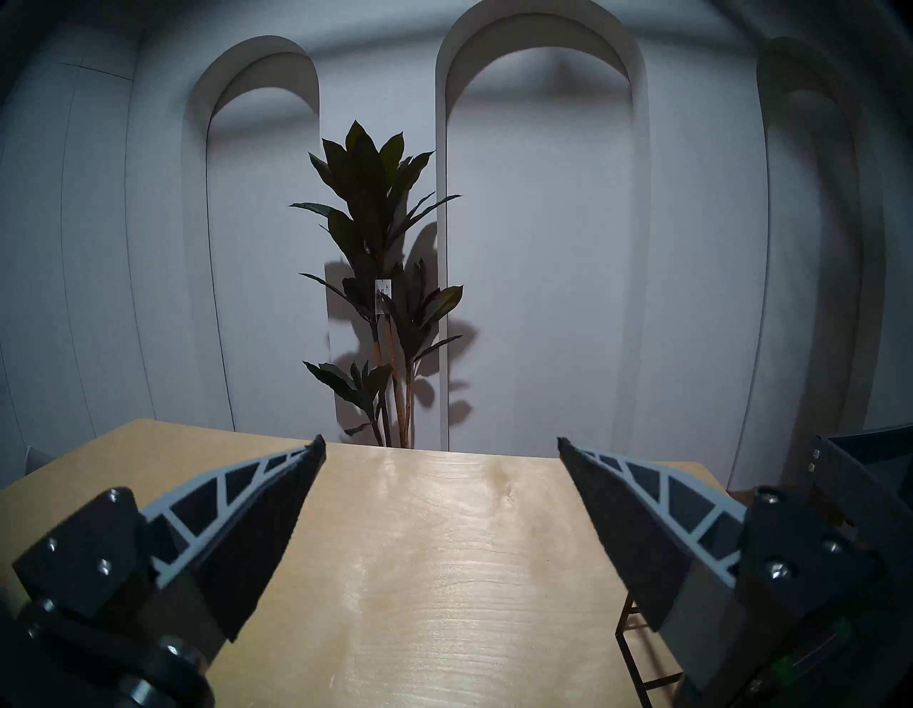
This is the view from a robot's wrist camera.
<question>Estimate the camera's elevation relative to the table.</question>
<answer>0.323 m</answer>
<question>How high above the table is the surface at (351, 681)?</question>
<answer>0.000 m</answer>
